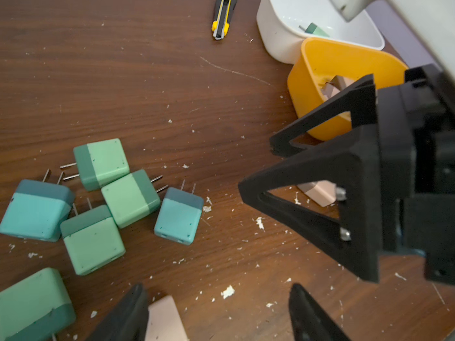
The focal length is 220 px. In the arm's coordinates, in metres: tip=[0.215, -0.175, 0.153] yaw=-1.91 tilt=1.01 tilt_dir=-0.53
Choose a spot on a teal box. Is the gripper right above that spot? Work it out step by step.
Teal box: at (41, 201)
Spot straight below the gripper: (172, 292)
Error right in the picture ≈ -0.125 m
Error up in the picture ≈ 0.065 m
Picture right, in the arm's axes = (cos(yaw), sin(yaw)) = (cos(-1.91), sin(-1.91)) = (-0.333, -0.943)
Picture up, in the arm's axes = (-sin(yaw), cos(yaw)) = (0.943, -0.333)
Move = error right · picture right + error up · picture up = -0.125 · (-0.333, -0.943) + 0.065 · (0.943, -0.333) = (0.103, 0.096) m
Goal = tip + move = (0.215, -0.175) + (0.103, 0.096) = (0.318, -0.079) m
Length of the move = √(0.103² + 0.096²) = 0.141 m
Lined up (within 0.02 m)? 0.141 ≥ 0.02, so no
